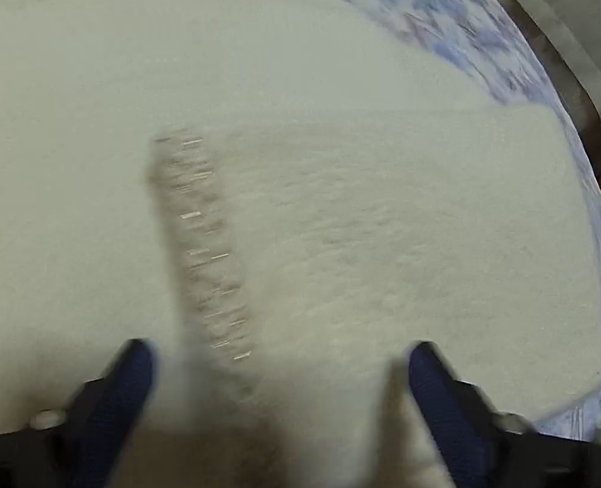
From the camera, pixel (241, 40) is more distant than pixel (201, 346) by 0.05 m.
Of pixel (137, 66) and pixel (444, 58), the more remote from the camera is pixel (444, 58).
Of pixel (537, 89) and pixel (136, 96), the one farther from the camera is pixel (537, 89).
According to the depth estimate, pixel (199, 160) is 0.12 m from the camera.
